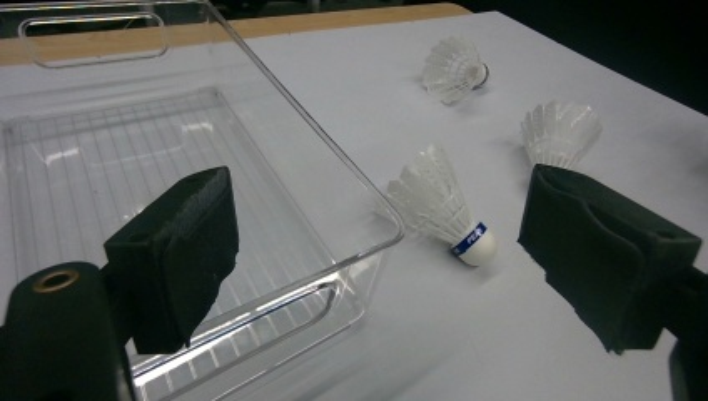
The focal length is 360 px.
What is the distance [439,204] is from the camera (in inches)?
8.74

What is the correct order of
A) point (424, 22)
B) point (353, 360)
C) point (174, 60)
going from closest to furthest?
point (353, 360) < point (174, 60) < point (424, 22)

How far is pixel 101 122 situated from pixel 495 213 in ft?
1.018

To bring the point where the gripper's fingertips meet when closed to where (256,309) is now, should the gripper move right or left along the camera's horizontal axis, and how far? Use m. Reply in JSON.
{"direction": "left", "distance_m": 0.037}

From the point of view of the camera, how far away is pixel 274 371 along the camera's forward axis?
0.176m

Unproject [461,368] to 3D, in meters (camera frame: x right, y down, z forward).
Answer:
(0.057, 0.089, 0.191)

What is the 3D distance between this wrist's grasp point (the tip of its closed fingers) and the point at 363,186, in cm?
5.8

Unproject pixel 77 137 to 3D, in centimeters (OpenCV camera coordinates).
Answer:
(-20.2, -4.6, 26.2)

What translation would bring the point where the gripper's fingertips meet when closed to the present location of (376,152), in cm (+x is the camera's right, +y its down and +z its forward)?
(1.4, -3.6, 19.8)

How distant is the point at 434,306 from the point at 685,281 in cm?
15.7

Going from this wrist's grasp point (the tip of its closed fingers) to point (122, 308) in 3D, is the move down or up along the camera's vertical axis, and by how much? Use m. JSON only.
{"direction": "down", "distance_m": 0.025}

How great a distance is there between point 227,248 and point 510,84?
0.447 metres

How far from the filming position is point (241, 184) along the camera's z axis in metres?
0.255

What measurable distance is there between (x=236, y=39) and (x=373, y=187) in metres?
0.158

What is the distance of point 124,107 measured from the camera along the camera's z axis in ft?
0.963

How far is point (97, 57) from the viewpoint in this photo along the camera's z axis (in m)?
0.343

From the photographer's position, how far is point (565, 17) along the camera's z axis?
665 millimetres

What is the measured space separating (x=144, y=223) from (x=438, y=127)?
1.027ft

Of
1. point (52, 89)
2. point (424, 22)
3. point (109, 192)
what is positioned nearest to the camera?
point (109, 192)

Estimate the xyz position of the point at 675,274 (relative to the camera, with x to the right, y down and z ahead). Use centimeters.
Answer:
(5.7, 1.3, 6.4)

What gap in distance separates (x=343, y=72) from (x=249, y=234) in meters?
0.239

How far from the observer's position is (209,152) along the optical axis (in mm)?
272

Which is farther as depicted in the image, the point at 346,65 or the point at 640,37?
the point at 640,37

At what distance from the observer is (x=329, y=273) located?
131 mm

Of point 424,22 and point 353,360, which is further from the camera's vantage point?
point 424,22

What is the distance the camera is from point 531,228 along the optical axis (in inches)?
3.58

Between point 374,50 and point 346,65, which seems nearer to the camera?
point 346,65
